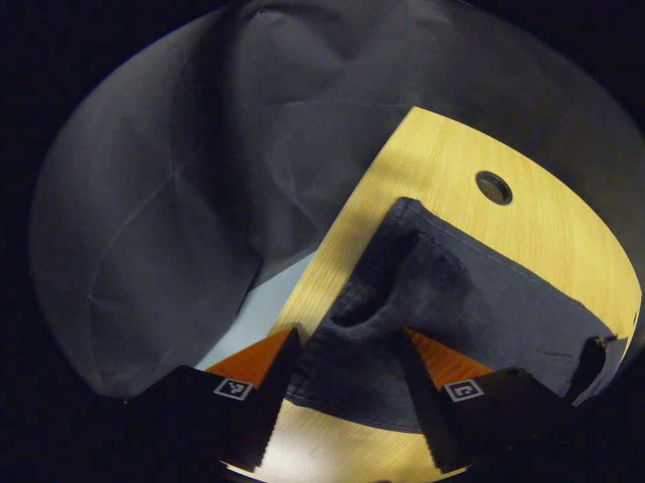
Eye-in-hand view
Operator: What is the distance between the camera and point (426, 150)? No need to be exact.
Robot: 25 cm
Operator: What is the distance between the camera and point (226, 307)? No need to be exact.
Robot: 73 cm
Operator: What is the distance between the camera and point (434, 379)? No need to be exact.
Robot: 7 cm
Operator: What is the distance between the camera and point (221, 217)? No need to be exact.
Robot: 48 cm
